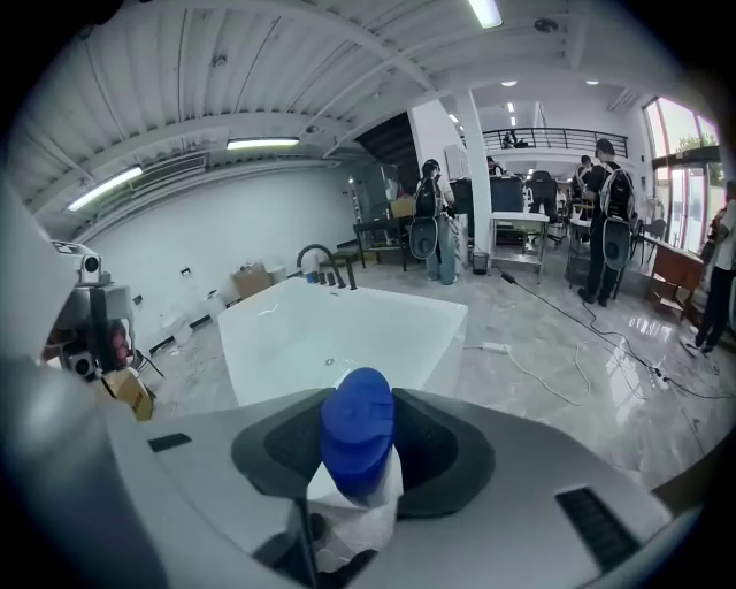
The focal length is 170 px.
(1) Can you tell how far point 398,165 is from the camera? In feet, please. Reply in plain English.
Solution: 11.4 feet, roughly.
(2) Can you tell how far point 274,214 is from the camera? In feet, please. Reply in plain English.
Solution: 10.9 feet, roughly.
(3) Can you tell how far point 423,303 is from the camera? In feet, please. Reply in plain English.
Solution: 2.2 feet, roughly.
(4) Can you tell how far point 476,357 is from the camera? In feet, please. Reply in plain English.
Solution: 3.3 feet, roughly.
(5) Can you tell how far point 359,274 is from the camera? In feet, please. Reply in plain English.
Solution: 10.2 feet, roughly.
(6) Can you tell how far point 500,405 is from the camera? In feet, please. Reply in plain English.
Solution: 2.3 feet, roughly.
(7) Estimate depth: point 265,211. In feet, please. Reply in plain English.
Solution: Approximately 10.4 feet.
(8) Calculate the distance from point 274,214 to point 398,165. In feet, please. Reply in plain English.
Solution: 10.1 feet or so.
